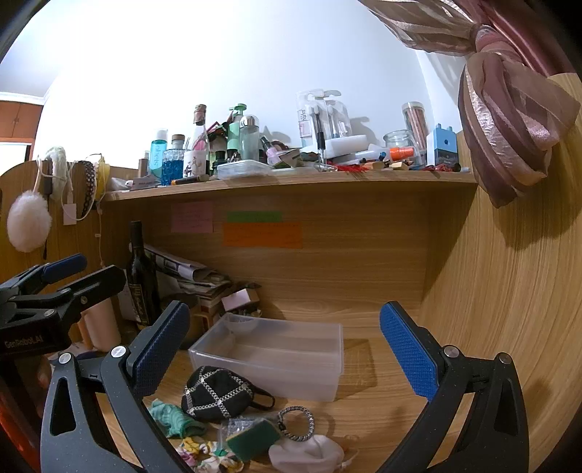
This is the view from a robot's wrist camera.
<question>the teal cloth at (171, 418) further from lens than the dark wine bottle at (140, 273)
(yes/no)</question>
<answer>no</answer>
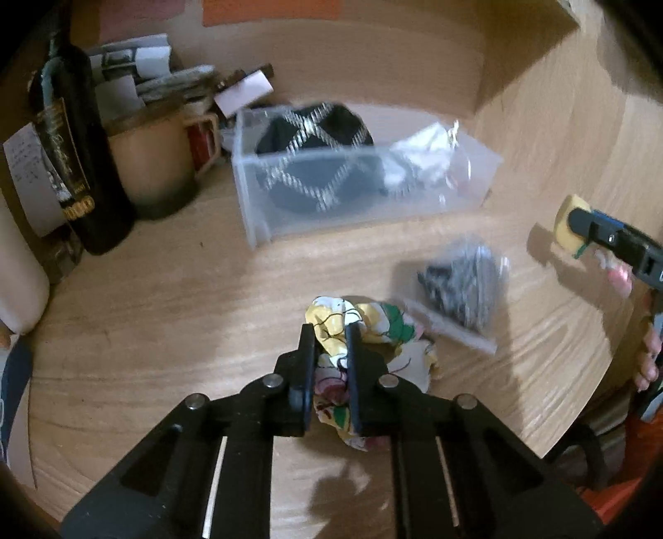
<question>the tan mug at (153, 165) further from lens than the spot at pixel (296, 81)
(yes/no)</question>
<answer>no</answer>
